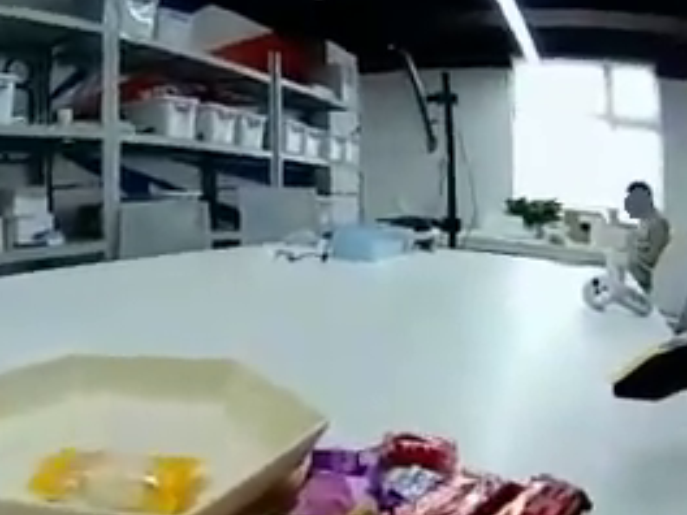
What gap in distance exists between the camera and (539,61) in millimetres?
5314

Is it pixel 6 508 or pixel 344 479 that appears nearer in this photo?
pixel 6 508

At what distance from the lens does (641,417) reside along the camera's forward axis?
0.381m

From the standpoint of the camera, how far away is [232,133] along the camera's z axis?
3.360 metres

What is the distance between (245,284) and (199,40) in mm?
3569

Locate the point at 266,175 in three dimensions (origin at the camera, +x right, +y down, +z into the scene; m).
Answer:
(-0.564, -0.626, 4.127)

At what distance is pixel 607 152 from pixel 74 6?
4906 millimetres

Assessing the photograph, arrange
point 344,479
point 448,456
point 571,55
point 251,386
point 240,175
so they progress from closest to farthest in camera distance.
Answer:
point 344,479 → point 448,456 → point 251,386 → point 240,175 → point 571,55

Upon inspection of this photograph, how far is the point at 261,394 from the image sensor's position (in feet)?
1.006

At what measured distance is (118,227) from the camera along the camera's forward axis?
8.083 feet

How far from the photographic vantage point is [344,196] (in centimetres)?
502.3

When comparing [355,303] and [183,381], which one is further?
[355,303]

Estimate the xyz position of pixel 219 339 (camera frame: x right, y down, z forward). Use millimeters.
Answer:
(-125, 83, 542)

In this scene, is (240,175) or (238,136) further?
(240,175)

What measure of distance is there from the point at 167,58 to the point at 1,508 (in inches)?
126.75

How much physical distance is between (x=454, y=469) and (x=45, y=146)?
9.083ft

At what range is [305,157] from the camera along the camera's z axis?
413.8 centimetres

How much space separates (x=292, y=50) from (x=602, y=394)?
4764 mm

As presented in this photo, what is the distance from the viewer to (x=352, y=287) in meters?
0.940

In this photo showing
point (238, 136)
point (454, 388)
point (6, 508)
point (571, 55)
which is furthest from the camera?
point (571, 55)

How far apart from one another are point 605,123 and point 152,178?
14.639 feet

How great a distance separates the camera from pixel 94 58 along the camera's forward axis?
279.9 cm

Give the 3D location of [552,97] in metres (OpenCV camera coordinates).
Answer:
(2.292, -1.714, 5.373)
